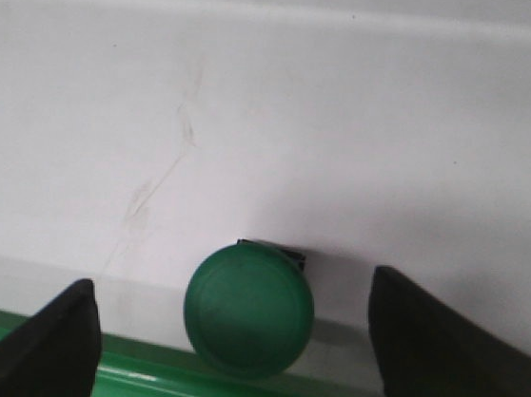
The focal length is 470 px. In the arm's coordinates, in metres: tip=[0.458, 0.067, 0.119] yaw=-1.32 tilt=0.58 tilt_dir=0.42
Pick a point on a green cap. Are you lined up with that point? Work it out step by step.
Green cap: at (247, 308)
Spot straight below the gripper: (249, 304)
Error right in the picture: about 0.000 m
Error up in the picture: about -0.001 m
Picture right, in the arm's axes = (cos(yaw), sin(yaw)) = (cos(-1.32), sin(-1.32)) = (0.248, -0.969)
Picture up, in the arm's axes = (-sin(yaw), cos(yaw)) = (0.969, 0.248)
Move = error right * picture right + error up * picture up = 0.000 * (0.248, -0.969) + (-0.001) * (0.969, 0.248) = (-0.001, 0.000) m
Goal = tip + move = (0.458, 0.067) + (-0.001, 0.000) = (0.457, 0.067) m
Length of the move = sqrt((-0.001)^2 + 0.000^2) = 0.001 m
Lined up (within 0.02 m)? 0.001 < 0.02, so yes
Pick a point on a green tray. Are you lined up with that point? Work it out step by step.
Green tray: at (144, 386)
Spot straight below the gripper: (249, 304)
Error right in the picture: about -0.047 m
Error up in the picture: about -0.032 m
Picture right, in the arm's axes = (cos(yaw), sin(yaw)) = (cos(-1.32), sin(-1.32)) = (0.248, -0.969)
Picture up, in the arm's axes = (-sin(yaw), cos(yaw)) = (0.969, 0.248)
Move = error right * picture right + error up * picture up = -0.047 * (0.248, -0.969) + (-0.032) * (0.969, 0.248) = (-0.043, 0.038) m
Goal = tip + move = (0.458, 0.067) + (-0.043, 0.038) = (0.415, 0.105) m
Length of the move = sqrt((-0.043)^2 + 0.038^2) = 0.057 m
Lined up (within 0.02 m)? 0.057 >= 0.02, so no
